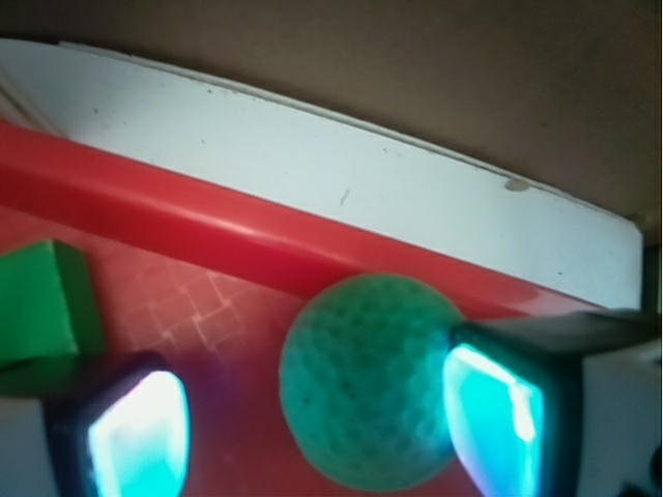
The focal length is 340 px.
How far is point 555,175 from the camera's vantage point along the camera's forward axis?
0.111 m

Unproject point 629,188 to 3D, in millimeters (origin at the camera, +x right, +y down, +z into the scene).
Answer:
(107, -22, 106)

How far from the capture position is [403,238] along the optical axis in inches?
4.12

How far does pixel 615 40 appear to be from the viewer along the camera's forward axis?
0.216 ft

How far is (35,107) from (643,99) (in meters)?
0.172

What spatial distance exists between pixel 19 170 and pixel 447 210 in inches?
4.64

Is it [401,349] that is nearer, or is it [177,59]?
[401,349]

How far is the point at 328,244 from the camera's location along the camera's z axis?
0.078m

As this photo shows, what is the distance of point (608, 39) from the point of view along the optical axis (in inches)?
2.62

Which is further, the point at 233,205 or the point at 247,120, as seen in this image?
the point at 247,120

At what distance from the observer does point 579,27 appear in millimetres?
67

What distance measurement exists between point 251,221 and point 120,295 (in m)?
0.040

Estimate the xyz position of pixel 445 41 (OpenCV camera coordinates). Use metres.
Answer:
(0.032, -0.052, 0.080)

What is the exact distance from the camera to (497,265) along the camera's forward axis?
10.8 cm

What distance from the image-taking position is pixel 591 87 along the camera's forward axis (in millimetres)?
79

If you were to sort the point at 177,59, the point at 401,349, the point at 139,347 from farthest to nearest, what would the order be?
the point at 177,59 → the point at 139,347 → the point at 401,349

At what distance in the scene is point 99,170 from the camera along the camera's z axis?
0.076 metres

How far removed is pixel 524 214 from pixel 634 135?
0.039m

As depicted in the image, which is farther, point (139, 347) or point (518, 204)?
point (518, 204)

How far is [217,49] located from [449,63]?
65mm

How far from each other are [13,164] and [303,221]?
0.229 feet

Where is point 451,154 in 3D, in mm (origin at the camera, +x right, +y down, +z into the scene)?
(46, -33, 113)

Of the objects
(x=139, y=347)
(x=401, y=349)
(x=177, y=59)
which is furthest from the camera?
(x=177, y=59)
